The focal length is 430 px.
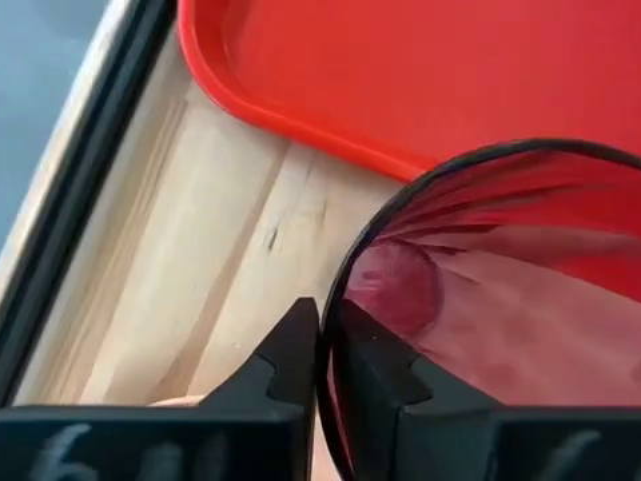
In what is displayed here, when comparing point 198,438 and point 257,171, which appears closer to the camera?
point 198,438

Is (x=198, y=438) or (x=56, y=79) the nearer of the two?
(x=198, y=438)

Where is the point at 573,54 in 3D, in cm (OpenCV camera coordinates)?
(13.9, -10.3, 24.9)

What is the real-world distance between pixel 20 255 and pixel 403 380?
0.809 feet

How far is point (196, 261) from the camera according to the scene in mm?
245

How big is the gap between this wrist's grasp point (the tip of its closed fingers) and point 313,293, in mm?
133

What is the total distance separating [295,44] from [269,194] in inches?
3.51

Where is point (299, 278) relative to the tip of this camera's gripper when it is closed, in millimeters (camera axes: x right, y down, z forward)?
(-14, 1, 133)

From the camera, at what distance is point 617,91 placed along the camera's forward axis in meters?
0.25

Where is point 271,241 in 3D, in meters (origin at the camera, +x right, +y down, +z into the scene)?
(-0.028, 0.000, 0.245)

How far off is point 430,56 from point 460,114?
3.7 centimetres

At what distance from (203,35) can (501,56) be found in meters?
0.17

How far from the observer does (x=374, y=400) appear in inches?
2.67

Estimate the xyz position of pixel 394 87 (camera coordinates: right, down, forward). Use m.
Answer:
(0.041, -0.087, 0.249)

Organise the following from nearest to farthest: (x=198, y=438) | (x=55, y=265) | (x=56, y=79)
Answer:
(x=198, y=438) → (x=55, y=265) → (x=56, y=79)

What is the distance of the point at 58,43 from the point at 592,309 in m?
1.40

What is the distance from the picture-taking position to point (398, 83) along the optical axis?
249 millimetres

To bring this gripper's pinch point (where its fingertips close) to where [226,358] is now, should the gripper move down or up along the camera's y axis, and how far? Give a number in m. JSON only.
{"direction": "down", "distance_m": 0.047}

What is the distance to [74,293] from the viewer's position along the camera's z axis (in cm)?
24.4

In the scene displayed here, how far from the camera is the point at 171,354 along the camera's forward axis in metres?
0.24

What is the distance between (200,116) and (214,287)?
10.1 centimetres

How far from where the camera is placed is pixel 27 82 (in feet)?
3.69

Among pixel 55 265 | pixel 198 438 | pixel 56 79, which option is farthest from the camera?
pixel 56 79

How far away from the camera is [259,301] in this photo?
24.3 cm

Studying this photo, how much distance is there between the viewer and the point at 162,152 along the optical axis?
250 millimetres

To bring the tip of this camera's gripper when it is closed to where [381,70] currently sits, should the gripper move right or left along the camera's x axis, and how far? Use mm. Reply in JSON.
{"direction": "right", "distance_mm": 33}
